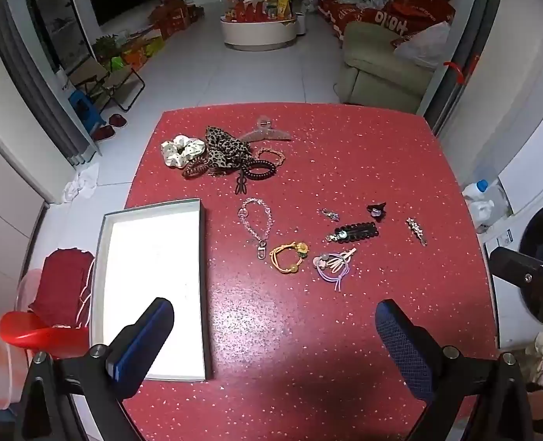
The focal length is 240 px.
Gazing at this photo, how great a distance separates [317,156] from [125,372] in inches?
19.25

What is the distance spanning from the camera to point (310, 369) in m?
0.30

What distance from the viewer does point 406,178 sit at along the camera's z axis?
460 millimetres

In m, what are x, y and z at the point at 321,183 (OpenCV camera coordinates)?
(0.095, -0.072, 0.452)

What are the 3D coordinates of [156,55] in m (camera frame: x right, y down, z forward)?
(-1.383, -2.023, 2.165)

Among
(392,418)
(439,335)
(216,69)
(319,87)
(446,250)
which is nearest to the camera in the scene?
(392,418)

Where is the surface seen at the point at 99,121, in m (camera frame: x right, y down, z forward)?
(-1.375, -0.812, 1.444)

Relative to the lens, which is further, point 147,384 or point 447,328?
point 447,328

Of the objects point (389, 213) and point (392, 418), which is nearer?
point (392, 418)

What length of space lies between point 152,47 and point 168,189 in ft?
9.60

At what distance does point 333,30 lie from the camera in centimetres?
224.5

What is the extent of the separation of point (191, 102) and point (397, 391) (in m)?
1.86

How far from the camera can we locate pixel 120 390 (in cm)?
5.2

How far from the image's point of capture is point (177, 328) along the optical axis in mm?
323

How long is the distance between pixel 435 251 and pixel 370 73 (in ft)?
3.28

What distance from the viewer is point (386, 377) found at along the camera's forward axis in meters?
0.28

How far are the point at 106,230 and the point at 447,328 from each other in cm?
65.7

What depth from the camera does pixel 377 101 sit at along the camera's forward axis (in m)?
1.11

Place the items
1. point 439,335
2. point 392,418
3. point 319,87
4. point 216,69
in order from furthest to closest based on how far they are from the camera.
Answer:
point 216,69, point 319,87, point 439,335, point 392,418

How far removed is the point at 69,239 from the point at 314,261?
139.7 cm

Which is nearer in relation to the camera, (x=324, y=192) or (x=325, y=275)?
(x=325, y=275)

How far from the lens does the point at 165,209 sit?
1.307ft

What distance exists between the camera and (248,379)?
0.953 feet
